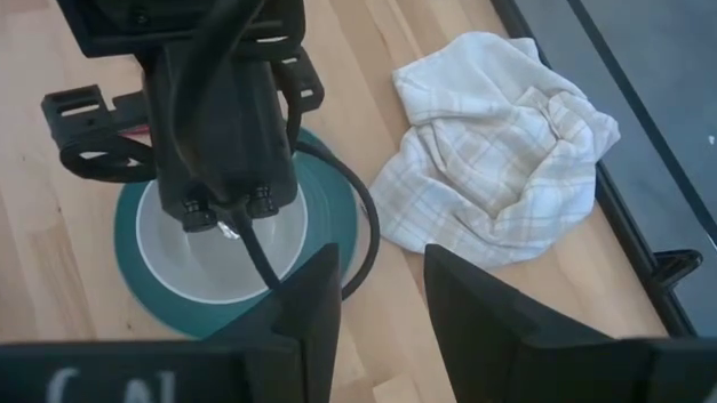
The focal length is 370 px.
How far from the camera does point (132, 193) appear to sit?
1.241ft

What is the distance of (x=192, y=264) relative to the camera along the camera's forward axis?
37.1cm

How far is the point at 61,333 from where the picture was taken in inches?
14.13

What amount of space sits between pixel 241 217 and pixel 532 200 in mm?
376

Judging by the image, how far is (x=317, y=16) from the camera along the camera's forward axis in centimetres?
49.9

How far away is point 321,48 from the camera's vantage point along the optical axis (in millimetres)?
488

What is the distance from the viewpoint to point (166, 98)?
143 millimetres

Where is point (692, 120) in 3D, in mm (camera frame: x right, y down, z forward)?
(1522, -370, 1697)

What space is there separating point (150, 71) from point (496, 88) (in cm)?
45.0

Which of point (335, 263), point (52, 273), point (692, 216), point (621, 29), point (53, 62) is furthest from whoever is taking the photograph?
point (621, 29)

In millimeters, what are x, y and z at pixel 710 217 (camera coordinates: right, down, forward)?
(1504, 69, 1592)

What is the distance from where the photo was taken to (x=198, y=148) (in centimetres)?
12.4

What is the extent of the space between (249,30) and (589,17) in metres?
2.112

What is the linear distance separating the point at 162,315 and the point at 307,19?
15.71 inches

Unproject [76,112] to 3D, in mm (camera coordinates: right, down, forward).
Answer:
(-176, -56, 227)

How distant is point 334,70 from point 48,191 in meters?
0.352

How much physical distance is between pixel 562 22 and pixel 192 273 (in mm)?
1942

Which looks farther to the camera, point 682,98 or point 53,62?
point 682,98

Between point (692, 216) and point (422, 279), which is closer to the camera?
point (422, 279)

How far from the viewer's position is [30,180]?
1.263 ft

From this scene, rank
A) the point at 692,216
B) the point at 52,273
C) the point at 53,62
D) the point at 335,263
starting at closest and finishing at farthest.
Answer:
the point at 335,263
the point at 52,273
the point at 53,62
the point at 692,216

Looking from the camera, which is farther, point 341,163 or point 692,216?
point 692,216

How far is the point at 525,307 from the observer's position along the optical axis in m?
0.069
